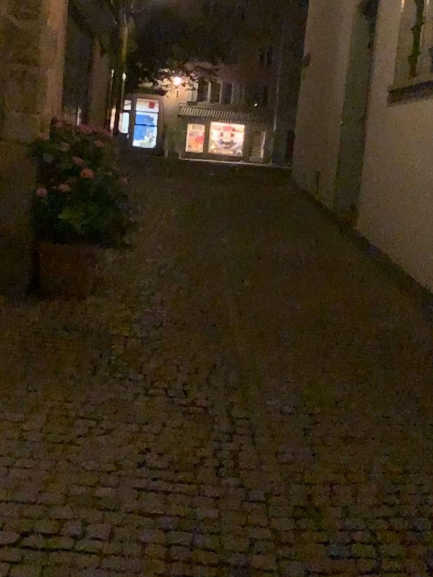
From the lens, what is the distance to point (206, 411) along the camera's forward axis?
4.40 meters

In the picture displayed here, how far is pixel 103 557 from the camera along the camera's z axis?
301 centimetres

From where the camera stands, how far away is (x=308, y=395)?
15.4 feet

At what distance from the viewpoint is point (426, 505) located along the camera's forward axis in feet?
11.7

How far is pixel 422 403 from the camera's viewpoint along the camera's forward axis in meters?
4.62

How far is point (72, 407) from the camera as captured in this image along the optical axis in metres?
4.24

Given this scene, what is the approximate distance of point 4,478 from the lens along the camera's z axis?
135 inches

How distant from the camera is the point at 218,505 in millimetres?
3454
